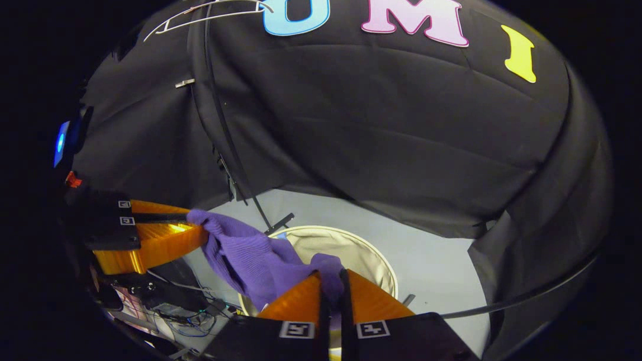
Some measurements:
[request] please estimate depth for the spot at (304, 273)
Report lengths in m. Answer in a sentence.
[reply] The spot at (304, 273) is at a depth of 0.14 meters.
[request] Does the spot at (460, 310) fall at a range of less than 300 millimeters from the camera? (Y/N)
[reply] N
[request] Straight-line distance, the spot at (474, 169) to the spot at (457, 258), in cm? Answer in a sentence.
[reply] A straight line from the spot at (474, 169) to the spot at (457, 258) would be 57 centimeters long.
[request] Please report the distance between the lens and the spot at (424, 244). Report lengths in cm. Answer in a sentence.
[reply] Measured from the camera, the spot at (424, 244) is 86 centimeters away.
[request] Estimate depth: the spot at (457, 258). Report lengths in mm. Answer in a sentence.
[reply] Relative to the camera, the spot at (457, 258) sits at a depth of 751 millimeters.
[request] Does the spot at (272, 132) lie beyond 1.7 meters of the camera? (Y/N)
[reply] N
